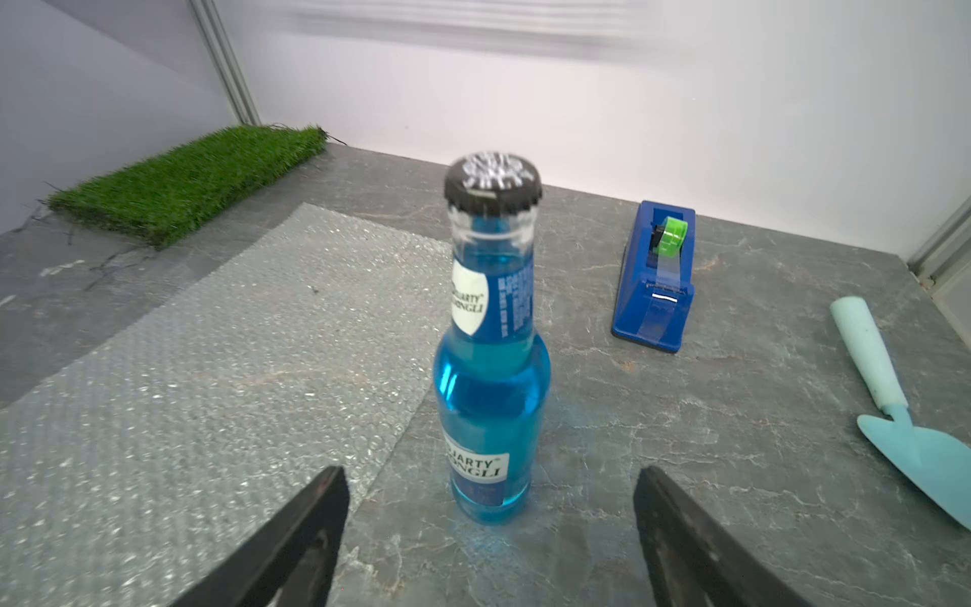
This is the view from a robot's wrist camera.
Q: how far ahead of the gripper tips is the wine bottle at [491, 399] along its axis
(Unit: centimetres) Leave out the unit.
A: 4.3
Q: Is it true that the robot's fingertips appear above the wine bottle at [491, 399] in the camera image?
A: no
